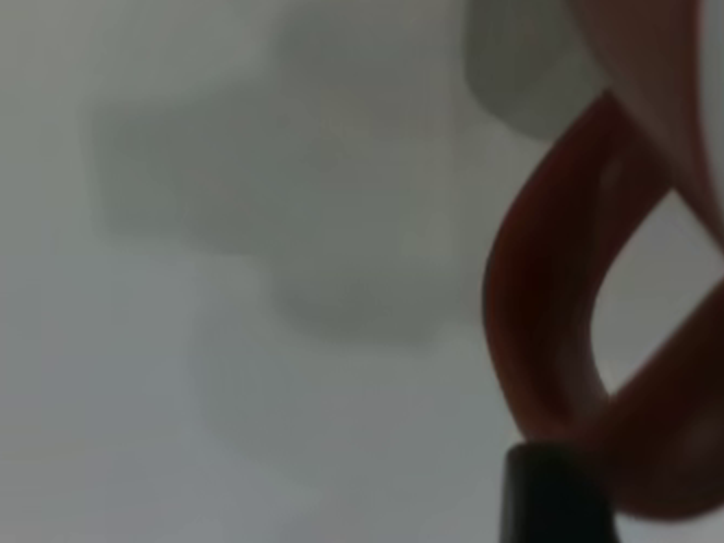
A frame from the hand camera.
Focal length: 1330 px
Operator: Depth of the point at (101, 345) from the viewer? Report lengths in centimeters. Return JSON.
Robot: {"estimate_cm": 23.7}
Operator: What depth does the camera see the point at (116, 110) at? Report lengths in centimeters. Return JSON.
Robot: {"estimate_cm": 21.3}
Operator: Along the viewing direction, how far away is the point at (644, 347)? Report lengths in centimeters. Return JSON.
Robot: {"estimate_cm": 23.6}
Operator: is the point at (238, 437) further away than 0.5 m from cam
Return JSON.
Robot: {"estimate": false}
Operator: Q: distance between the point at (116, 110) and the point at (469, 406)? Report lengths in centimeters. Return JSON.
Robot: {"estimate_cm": 8.1}
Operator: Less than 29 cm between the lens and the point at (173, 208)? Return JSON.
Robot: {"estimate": true}
